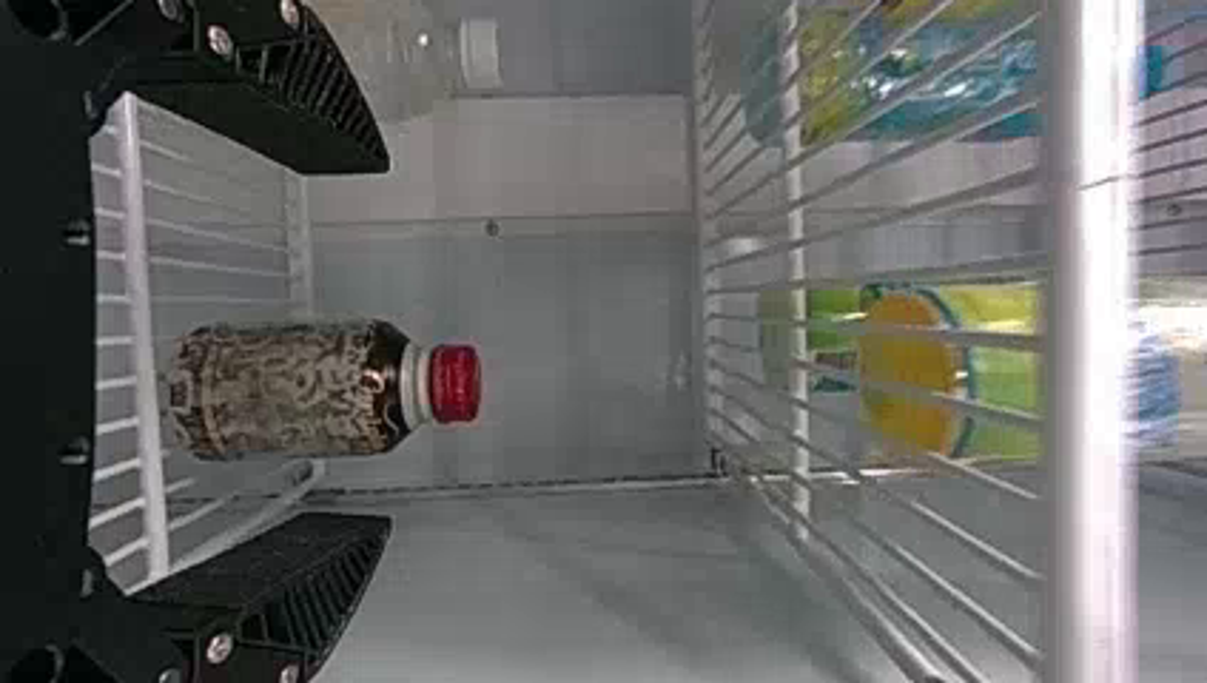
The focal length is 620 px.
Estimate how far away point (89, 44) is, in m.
0.090
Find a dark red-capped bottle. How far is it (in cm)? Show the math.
Position in the image: (286, 391)
Edges: (169, 392), (479, 385)
Size in the image = sqrt((479 - 169)^2 + (392 - 385)^2) = 310 px
Actual size: about 13.2 cm
Distance = focal length * actual size / size in the image = 620 * 13.2 / 310 = 26.4 cm
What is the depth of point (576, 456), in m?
0.448
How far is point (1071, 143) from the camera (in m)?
0.110
